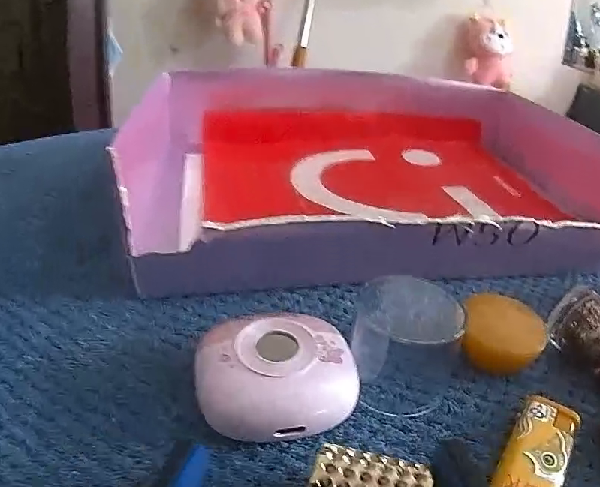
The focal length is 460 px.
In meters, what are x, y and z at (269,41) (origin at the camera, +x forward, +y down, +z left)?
(1.143, -0.537, 0.081)

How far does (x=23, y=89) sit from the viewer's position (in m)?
0.734

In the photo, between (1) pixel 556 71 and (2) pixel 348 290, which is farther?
(1) pixel 556 71

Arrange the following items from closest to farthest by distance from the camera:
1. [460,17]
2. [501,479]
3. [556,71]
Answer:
1. [501,479]
2. [460,17]
3. [556,71]

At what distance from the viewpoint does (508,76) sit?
125.7cm

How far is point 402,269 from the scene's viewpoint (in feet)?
0.681

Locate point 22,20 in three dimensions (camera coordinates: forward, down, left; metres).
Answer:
(0.651, -0.423, 0.485)

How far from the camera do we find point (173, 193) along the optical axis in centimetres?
29.5

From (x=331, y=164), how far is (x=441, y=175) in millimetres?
86

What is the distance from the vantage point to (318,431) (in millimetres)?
130

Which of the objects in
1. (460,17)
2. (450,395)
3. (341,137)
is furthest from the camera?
(460,17)

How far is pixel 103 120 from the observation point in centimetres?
66.1

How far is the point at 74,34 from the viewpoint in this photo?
22.43 inches

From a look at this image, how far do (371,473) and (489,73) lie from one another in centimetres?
137.6

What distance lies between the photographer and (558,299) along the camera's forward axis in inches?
8.38

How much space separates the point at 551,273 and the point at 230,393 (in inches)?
7.61

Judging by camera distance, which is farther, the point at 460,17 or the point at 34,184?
the point at 460,17

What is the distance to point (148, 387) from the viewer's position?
0.149m

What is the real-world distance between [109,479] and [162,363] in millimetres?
51

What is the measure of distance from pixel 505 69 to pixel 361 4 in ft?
1.519

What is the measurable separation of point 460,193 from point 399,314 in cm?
20.8

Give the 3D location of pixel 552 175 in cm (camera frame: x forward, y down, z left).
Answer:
(34.6, -6.5, -20.8)

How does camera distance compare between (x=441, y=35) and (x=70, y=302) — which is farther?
(x=441, y=35)
